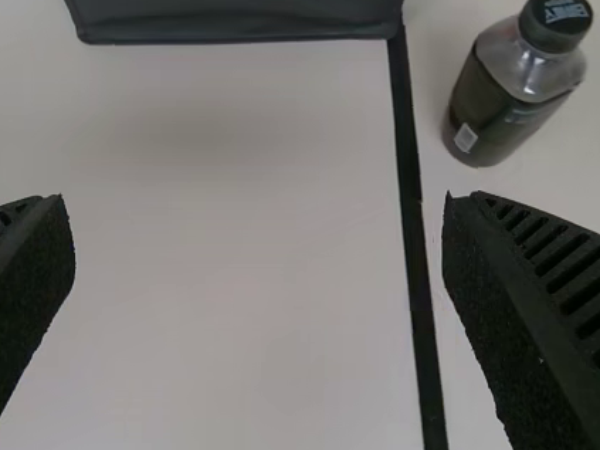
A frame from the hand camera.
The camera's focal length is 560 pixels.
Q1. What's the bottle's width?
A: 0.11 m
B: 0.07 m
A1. B

